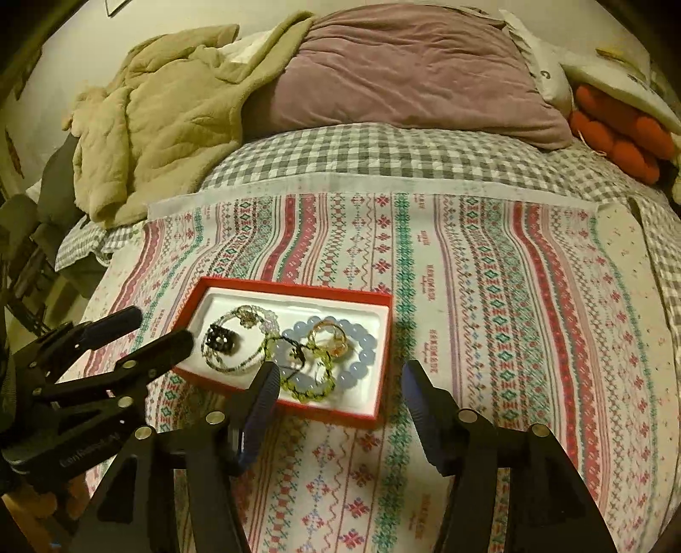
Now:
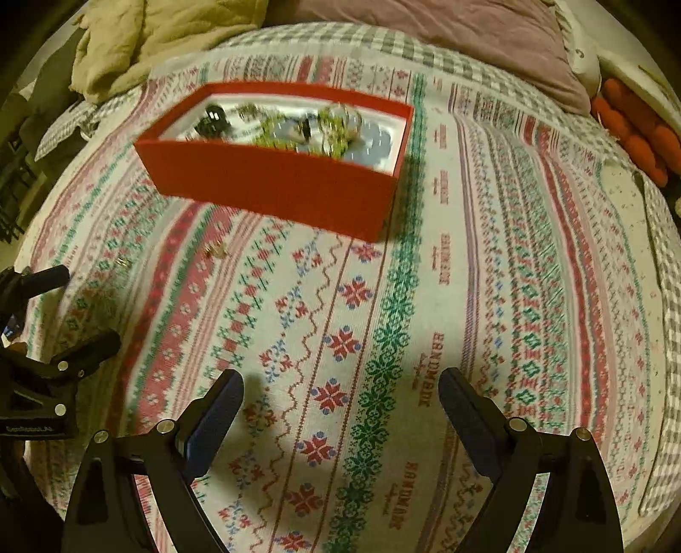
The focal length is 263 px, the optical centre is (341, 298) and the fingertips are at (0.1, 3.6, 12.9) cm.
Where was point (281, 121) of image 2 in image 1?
[278, 340]
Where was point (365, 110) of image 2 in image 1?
[350, 305]
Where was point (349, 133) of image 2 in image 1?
[336, 352]
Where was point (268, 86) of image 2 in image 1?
[259, 284]
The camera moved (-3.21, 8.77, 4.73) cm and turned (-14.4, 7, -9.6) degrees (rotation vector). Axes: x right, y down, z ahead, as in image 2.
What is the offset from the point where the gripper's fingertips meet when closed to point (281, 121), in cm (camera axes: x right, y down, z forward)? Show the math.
In image 1: (278, 340)
Lens distortion: too large to triangulate
Estimated depth ≈ 13.6 cm
Right of the camera ≈ -3.8 cm
Down from the camera ≈ -11.2 cm
From the fingertips = (right, down, depth) - fingertips = (-3.8, -11.2, 13.6) - (0.1, 3.6, 12.9) = (-3.9, -14.8, 0.7) cm
Is that point where the fingertips would close? no
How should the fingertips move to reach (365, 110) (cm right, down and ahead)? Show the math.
In image 1: (350, 305)
Lens distortion: too large to triangulate
Estimated depth ≈ 15.3 cm
Right of the camera ≈ 1.7 cm
Down from the camera ≈ -13.6 cm
From the fingertips = (right, down, depth) - fingertips = (1.7, -13.6, 15.3) - (0.1, 3.6, 12.9) = (1.6, -17.2, 2.4) cm
Is that point where the fingertips would close? no
